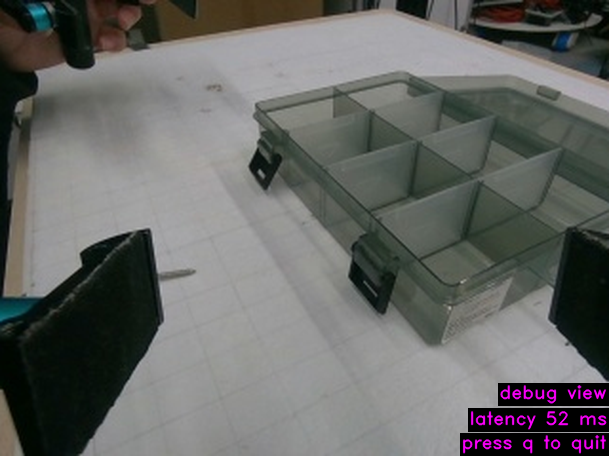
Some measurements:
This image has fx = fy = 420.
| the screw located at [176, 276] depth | 216 millimeters |
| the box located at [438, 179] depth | 234 millimeters |
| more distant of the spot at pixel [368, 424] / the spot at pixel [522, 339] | the spot at pixel [522, 339] |
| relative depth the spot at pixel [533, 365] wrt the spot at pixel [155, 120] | -203 millimeters |
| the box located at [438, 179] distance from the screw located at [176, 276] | 154 millimeters |
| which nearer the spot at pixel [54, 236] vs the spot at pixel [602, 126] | the spot at pixel [54, 236] |
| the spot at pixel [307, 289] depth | 205 millimeters |
